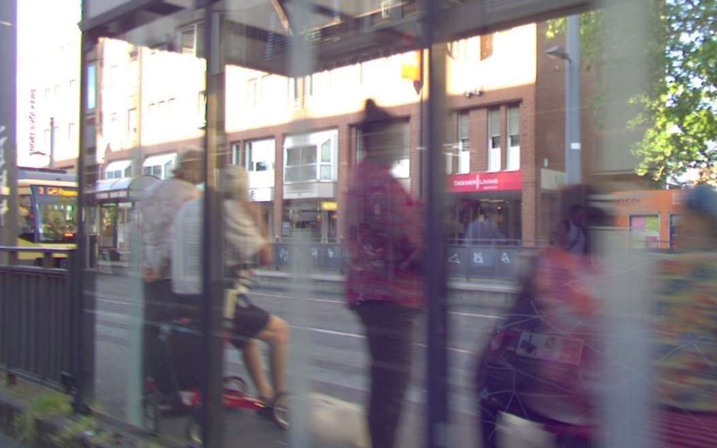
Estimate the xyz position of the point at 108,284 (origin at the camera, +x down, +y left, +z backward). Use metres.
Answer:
(1.67, 6.99, -19.98)

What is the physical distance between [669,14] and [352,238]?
58.4 inches

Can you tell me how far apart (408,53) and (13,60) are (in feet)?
15.8

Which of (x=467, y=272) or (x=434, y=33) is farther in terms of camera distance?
(x=467, y=272)

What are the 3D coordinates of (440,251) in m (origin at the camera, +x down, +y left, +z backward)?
(0.10, -0.32, -2.61)

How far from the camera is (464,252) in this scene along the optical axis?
1543 centimetres

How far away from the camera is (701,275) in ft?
6.77

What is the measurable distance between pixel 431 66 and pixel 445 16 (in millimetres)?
164

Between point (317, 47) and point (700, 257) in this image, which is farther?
point (317, 47)

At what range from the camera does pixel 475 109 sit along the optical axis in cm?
209

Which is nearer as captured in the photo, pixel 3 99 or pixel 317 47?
pixel 317 47

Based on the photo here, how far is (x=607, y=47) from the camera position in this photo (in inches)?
69.8

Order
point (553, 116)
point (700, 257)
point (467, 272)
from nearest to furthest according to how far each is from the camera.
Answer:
1. point (700, 257)
2. point (467, 272)
3. point (553, 116)

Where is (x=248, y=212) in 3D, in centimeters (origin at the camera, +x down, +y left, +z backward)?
(-6, 53, -338)

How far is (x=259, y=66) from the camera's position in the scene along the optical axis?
5053 mm

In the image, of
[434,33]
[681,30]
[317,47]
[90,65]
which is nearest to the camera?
[681,30]

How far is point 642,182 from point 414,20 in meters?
0.89

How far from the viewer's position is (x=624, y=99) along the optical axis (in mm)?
1751

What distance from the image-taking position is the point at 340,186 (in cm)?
280

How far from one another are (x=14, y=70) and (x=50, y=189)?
17.3m

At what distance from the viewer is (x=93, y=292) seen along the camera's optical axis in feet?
56.5

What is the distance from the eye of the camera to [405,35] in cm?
213

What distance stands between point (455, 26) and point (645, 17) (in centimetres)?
66
